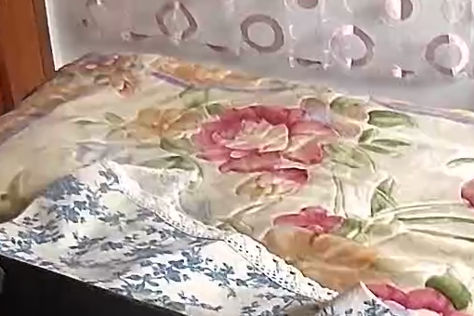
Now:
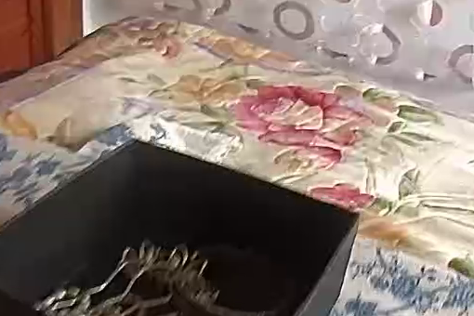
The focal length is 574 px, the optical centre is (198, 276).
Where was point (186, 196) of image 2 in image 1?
[18, 306]
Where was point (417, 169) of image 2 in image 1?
[391, 179]
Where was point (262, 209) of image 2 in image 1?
out of view
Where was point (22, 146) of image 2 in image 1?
out of view
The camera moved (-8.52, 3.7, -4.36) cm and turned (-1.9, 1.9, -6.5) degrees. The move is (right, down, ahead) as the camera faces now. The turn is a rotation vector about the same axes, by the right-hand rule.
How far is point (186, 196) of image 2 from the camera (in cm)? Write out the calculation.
Match in image 1: (18, 306)
Lens distortion: too large to triangulate
Estimated depth ≈ 29.5 cm
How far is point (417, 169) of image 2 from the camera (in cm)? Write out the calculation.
Match in image 1: (391, 179)
Lens distortion: too large to triangulate
Estimated depth ≈ 100.2 cm
